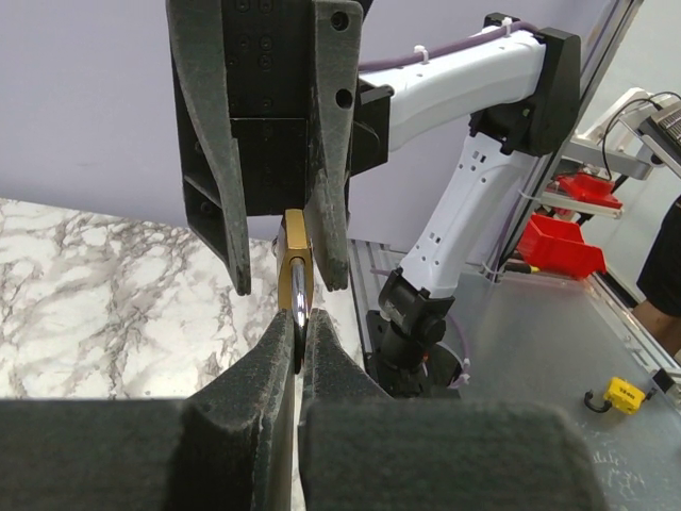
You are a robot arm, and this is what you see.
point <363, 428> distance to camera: 3.3 cm.
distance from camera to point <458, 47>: 40.4 cm.
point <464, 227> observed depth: 53.1 cm.
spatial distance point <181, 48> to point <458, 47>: 29.7 cm.
